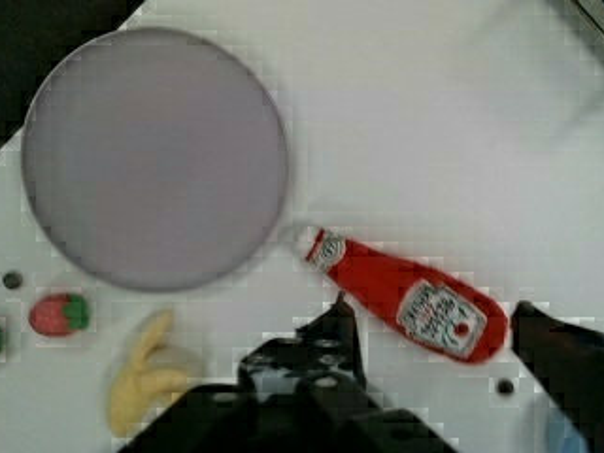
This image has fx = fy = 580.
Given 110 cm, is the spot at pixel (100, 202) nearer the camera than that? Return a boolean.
true
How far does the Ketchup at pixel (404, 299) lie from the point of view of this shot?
52.1 cm
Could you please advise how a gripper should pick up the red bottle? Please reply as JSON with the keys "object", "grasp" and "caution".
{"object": "red ketchup bottle", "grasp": "close the fingers across the narrow width of the body, near the middle", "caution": "grip gently and avoid pulling on the white cap"}
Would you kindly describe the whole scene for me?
A white tabletop is seen from above, with a round greyish plate at the upper left and a red ketchup bottle lying on its side to the right. A small strawberry and a yellow, banana-like object sit at the lower left, and a bit of something blue shows at the lower right. Dark gripper parts reach in from the bottom of the view.
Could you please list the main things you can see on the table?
Round plate, ketchup bottle, toy strawberry, yellow banana-like object, blue object.
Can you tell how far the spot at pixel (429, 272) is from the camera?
52.4 cm
